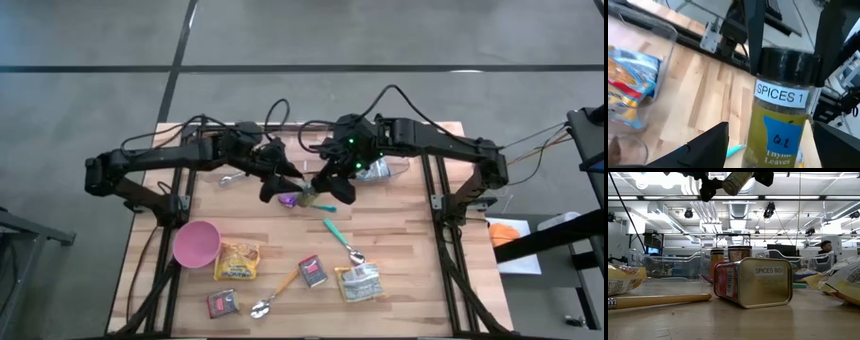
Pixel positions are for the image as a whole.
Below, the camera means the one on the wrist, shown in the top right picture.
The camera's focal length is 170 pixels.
finger alignment to the spice jar near (x=779, y=136) - 0.2 inches right, 0.4 inches down
the spice jar near (x=779, y=136) forward offset from the fingertips along the gripper's pointing direction - 0.2 inches
